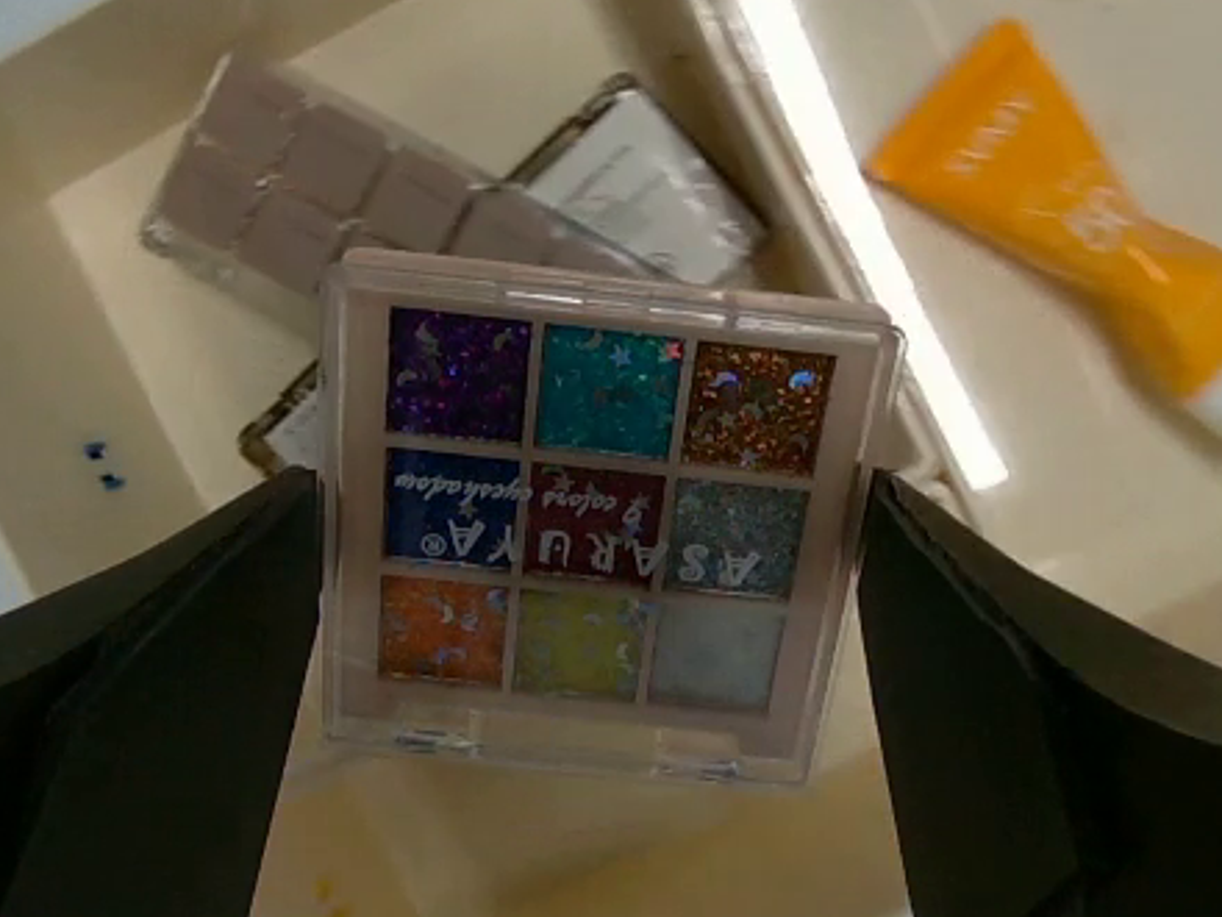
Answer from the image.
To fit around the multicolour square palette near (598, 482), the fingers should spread 6 centimeters.
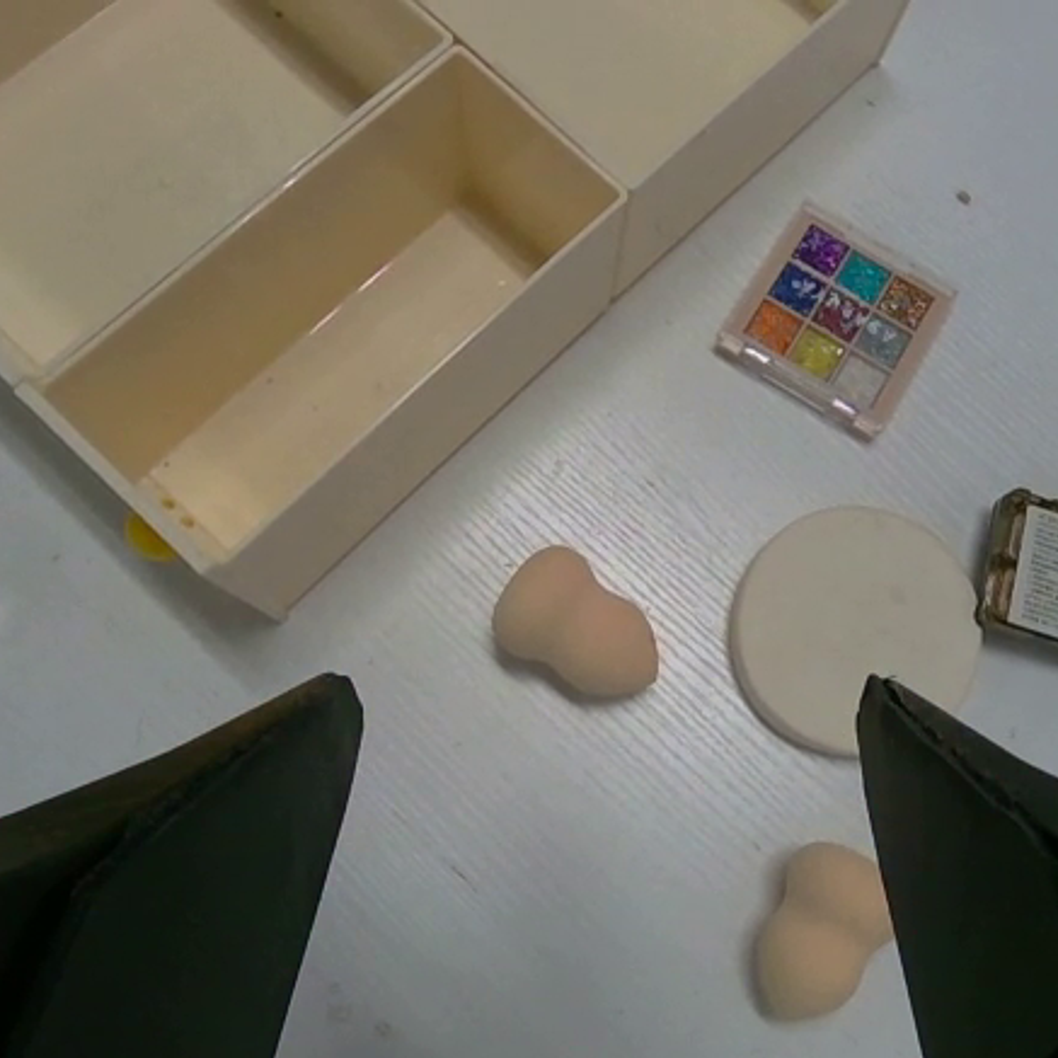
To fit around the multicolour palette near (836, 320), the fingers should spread 7 centimeters.
